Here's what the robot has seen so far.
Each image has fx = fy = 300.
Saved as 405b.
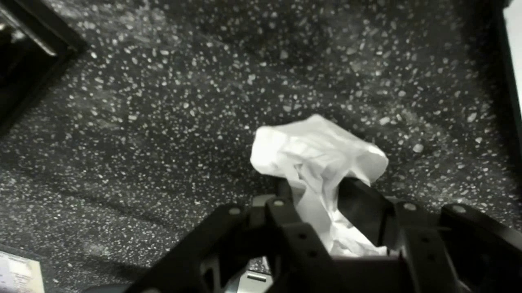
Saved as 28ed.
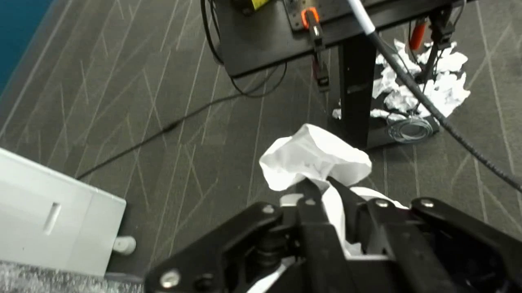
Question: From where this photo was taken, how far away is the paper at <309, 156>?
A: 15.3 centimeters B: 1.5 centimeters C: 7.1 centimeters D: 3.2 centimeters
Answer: A: 15.3 centimeters

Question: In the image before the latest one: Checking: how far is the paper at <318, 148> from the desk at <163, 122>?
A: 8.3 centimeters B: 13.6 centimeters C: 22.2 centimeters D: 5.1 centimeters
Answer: A: 8.3 centimeters

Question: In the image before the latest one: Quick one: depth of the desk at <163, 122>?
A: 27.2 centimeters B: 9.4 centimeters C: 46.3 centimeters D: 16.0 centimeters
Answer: D: 16.0 centimeters

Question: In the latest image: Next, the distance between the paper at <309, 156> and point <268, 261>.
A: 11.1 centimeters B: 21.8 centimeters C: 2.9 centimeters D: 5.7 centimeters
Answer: D: 5.7 centimeters

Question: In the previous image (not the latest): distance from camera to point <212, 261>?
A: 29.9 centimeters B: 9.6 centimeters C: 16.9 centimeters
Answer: B: 9.6 centimeters

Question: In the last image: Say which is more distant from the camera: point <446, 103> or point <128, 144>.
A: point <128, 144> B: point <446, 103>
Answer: A: point <128, 144>

